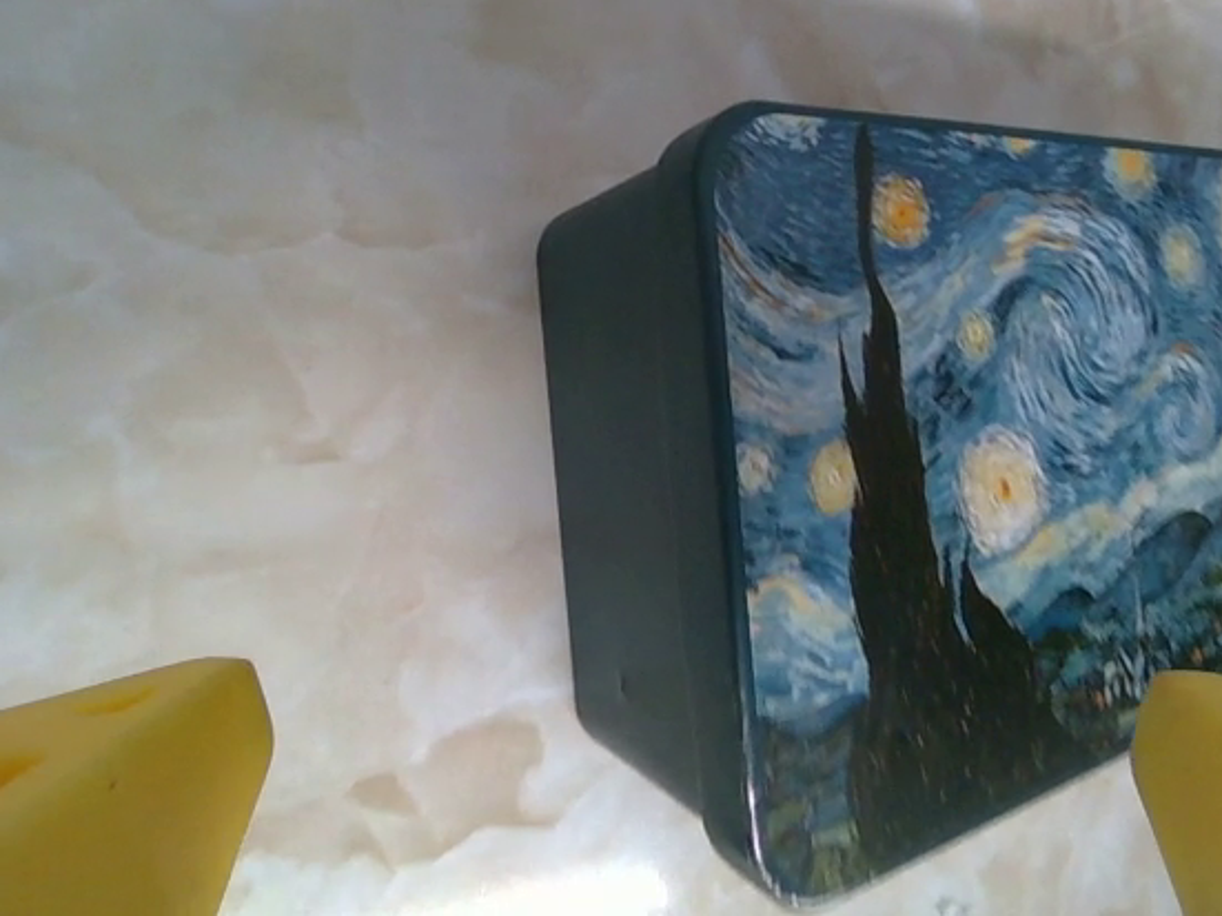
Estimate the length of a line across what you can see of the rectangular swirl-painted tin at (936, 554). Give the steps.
Real size: about 12.6 cm
Edge pixels: (900, 119), (960, 833)
Apparent size = sqrt((960 - 900)^2 + (833 - 119)^2) = 717 px
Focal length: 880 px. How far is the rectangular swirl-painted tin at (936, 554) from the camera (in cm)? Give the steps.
Depth = focal length * real size / apparent size = 880 * 12.6 / 717 = 15.5 cm
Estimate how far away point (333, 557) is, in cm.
17.2
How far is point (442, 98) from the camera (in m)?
0.185
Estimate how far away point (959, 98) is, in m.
0.266
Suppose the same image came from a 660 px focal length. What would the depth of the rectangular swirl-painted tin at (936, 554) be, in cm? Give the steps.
Depth = focal length * real size / apparent size = 660 * 12.6 / 717 = 11.6 cm
